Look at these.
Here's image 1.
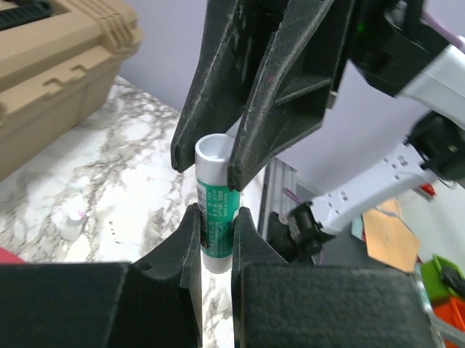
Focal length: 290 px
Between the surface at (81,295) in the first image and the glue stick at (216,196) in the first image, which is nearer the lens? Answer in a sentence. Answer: Pretty sure it's the surface at (81,295) in the first image.
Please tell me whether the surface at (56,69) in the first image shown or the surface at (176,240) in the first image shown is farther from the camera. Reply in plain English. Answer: The surface at (56,69) in the first image shown, I'd say.
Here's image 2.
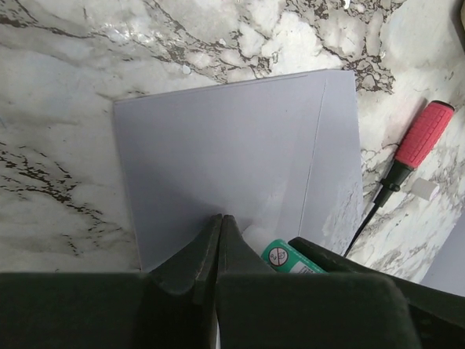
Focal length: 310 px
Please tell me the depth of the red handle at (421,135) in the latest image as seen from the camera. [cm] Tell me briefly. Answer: Depth: 24.7 centimeters.
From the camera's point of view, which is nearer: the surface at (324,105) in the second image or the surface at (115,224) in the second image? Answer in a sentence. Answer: That would be the surface at (115,224) in the second image.
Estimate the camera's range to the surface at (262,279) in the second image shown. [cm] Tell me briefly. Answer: It's 3.4 centimeters away.
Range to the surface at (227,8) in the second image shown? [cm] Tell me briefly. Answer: It's roughly 11.0 centimeters from the lens.
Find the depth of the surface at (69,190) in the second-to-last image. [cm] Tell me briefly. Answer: The depth is 46.4 centimeters.
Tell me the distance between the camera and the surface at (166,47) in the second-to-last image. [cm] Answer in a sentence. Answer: The surface at (166,47) in the second-to-last image sits about 67.1 centimeters away.
